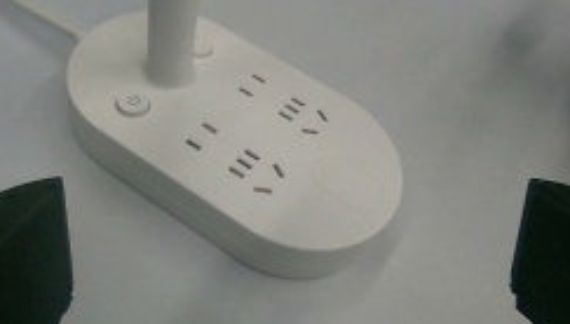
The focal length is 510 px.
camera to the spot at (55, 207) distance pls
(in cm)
approximately 8.4cm
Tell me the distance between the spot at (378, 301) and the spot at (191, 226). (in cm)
approximately 9.4cm
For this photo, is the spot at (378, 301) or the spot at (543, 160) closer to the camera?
the spot at (378, 301)
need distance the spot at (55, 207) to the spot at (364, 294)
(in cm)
approximately 18.3cm
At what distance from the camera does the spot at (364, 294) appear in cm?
approximately 24.1cm
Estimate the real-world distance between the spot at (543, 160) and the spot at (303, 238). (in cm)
approximately 18.6cm
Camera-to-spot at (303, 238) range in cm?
approximately 21.5cm
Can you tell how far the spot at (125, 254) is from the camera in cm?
approximately 22.4cm
